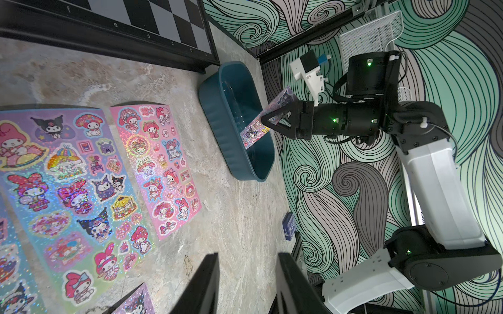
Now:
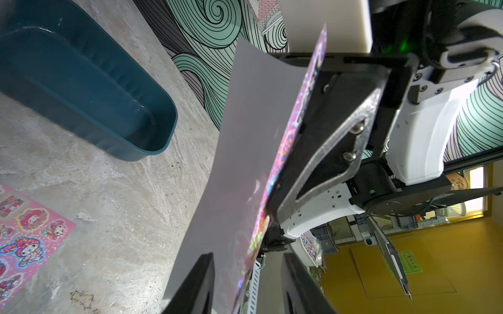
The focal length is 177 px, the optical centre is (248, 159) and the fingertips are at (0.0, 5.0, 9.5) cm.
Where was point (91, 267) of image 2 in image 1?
[198, 243]
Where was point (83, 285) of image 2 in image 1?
[191, 254]
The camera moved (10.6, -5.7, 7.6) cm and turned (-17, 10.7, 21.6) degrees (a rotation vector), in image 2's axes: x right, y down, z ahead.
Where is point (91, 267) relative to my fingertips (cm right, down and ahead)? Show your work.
In image 1: (198, 243)
Lens distortion: small
Without the rotation = (198, 243) rotated by (17, -10.7, -21.6) degrees = (192, 206)
Disparity in x = 192 - 91 = 101 px
Pixels from centre = 192 - 248 = -56 px
Depth = (focal length * move right - pixels from centre * move ahead) / disparity = (177 * 10.6 - (-56) * 7.6) / 101 = (1876.2 - (-425.6)) / 101 = 2301.8 / 101 = 22.8 cm
Right of the camera ~ -20.4 cm
Down from the camera ~ 13.0 cm
Offset = (right, down, depth) - fingertips = (-20.4, 13.0, 22.8) - (0.0, 5.0, 9.5) = (-20.4, 8.0, 13.3) cm
Between the fingers? no
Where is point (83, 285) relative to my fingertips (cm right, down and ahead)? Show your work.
In image 1: (191, 254)
Lens distortion: small
Without the rotation = (191, 254) rotated by (17, -10.7, -21.6) degrees = (190, 217)
Disparity in x = 190 - 83 = 107 px
Pixels from centre = 190 - 248 = -58 px
Depth = (focal length * move right - pixels from centre * move ahead) / disparity = (177 * 10.6 - (-58) * 7.6) / 107 = (1876.2 - (-440.8)) / 107 = 2317 / 107 = 21.7 cm
Right of the camera ~ -20.3 cm
Down from the camera ~ 14.5 cm
Offset = (right, down, depth) - fingertips = (-20.3, 14.5, 21.7) - (0.0, 5.0, 9.5) = (-20.3, 9.5, 12.2) cm
Between the fingers? no
